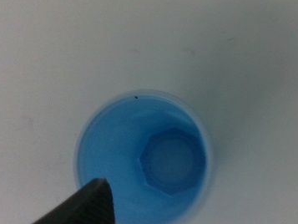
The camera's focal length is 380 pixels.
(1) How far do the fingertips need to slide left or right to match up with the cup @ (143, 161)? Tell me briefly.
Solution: 2.0 inches left to line up with the cup @ (143, 161).
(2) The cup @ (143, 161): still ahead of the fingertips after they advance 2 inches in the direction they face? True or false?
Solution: True
